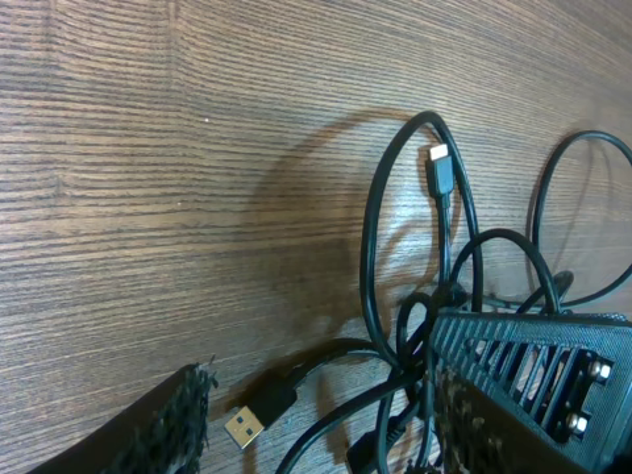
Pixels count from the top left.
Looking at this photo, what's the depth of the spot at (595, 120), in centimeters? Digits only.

34.1

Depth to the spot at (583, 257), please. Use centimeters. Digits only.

35.8

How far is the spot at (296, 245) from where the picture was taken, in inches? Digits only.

7.5

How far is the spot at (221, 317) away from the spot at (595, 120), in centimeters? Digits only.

34.0

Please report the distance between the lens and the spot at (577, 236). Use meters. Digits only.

0.345

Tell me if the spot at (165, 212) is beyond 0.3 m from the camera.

nope

